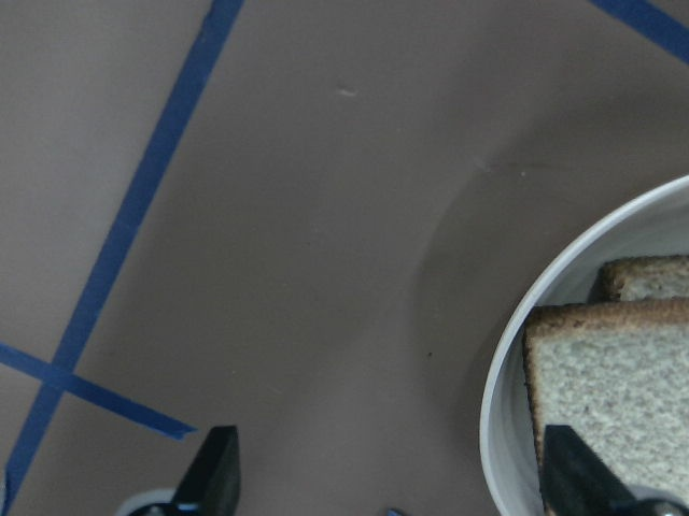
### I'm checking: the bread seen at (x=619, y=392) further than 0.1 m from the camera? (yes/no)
yes

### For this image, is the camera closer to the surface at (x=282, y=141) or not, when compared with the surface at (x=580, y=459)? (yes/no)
no

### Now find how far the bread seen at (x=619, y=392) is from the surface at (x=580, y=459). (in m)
0.069 m

